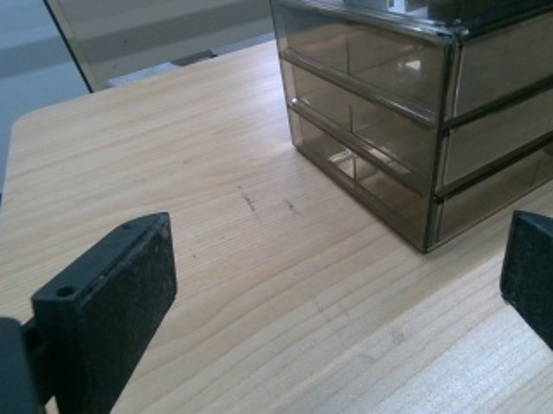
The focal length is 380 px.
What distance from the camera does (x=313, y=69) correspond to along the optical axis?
201 millimetres

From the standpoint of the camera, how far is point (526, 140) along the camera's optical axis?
17.2 centimetres

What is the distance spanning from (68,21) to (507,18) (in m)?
1.291

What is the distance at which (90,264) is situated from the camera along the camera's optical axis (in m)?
0.071

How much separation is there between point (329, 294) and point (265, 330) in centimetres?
3.4

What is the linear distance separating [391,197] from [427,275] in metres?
0.041

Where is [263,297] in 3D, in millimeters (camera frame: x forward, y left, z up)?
(180, 6, -43)

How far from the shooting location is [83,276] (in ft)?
0.221

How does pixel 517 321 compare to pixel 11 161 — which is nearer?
pixel 517 321

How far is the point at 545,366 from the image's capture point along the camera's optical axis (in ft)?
0.443

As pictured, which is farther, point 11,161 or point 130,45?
point 130,45

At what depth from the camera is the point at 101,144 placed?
32.4 centimetres

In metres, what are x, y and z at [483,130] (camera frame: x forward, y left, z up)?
(0.152, -0.086, 0.032)

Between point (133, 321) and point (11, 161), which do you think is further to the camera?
point (11, 161)

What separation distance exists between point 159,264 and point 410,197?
12.3 centimetres

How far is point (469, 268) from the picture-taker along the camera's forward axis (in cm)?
17.4

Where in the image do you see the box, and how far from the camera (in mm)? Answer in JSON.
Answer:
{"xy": [451, 112], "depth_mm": 137}

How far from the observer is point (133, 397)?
15.3 cm
